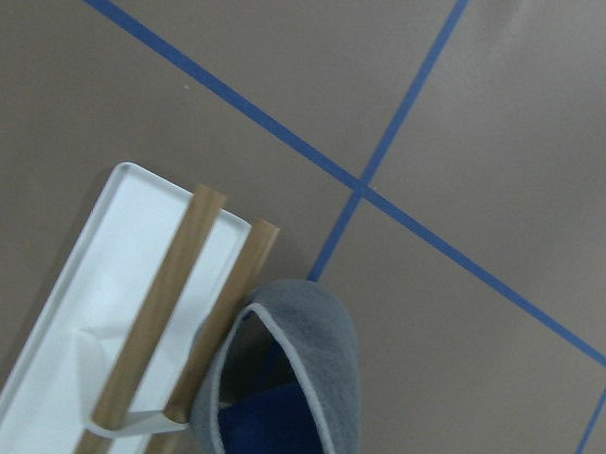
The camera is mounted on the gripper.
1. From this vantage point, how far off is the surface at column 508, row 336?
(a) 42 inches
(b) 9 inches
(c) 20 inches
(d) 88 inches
c
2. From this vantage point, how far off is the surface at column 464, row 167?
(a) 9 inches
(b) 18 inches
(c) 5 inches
b
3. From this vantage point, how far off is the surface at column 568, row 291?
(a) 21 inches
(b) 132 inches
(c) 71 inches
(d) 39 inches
a
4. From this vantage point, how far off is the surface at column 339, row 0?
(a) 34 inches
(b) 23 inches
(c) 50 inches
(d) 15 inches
d
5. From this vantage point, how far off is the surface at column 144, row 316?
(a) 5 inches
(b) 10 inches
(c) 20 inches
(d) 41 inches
b
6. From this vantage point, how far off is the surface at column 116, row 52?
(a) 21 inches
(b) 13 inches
b
